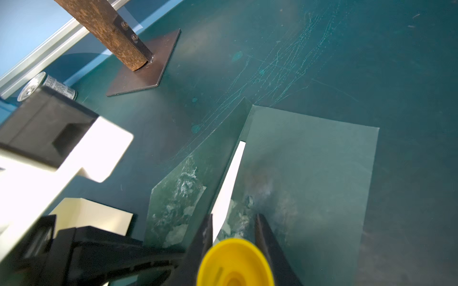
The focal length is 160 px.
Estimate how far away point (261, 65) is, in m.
0.22
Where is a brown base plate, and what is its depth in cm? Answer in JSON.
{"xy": [140, 79], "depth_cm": 31.9}
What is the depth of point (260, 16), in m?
0.27
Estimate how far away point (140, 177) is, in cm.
21.2
